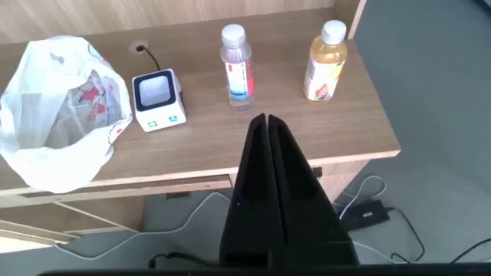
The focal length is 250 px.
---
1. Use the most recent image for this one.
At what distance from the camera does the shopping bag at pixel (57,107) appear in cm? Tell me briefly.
Approximately 58.5 cm.
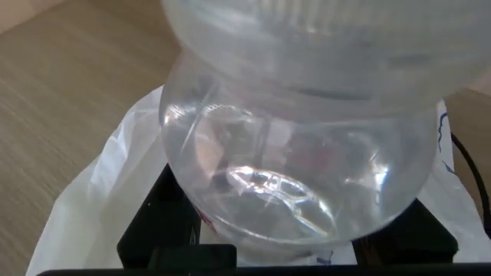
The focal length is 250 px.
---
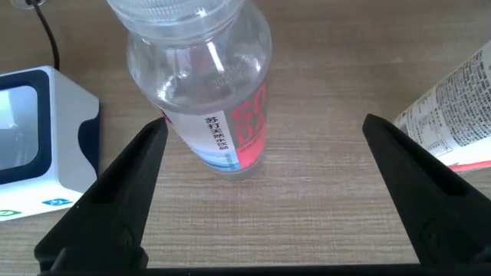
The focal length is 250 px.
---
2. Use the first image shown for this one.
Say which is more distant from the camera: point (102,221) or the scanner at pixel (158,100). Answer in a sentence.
That would be point (102,221).
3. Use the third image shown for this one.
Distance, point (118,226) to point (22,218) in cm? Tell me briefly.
Straight line: 23.8 cm.
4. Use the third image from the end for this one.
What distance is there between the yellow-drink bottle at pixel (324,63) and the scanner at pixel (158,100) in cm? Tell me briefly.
roughly 33.4 cm
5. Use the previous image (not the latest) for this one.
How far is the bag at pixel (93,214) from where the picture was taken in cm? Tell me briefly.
Estimated at 19.7 cm.
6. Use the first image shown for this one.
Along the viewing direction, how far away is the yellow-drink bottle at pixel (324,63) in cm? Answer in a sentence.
The depth is 46.2 cm.
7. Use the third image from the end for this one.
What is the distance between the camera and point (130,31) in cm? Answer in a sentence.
Its depth is about 73.5 cm.
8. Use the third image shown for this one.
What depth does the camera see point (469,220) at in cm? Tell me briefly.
Depth: 6.7 cm.
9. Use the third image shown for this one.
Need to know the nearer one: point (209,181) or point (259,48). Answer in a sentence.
Point (259,48) is nearer the lens.
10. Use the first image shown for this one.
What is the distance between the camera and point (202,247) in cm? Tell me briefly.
Around 107.6 cm.
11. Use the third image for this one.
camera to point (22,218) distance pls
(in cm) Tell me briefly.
About 23.0 cm.
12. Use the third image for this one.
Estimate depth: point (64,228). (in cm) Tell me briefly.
Approximately 6.6 cm.
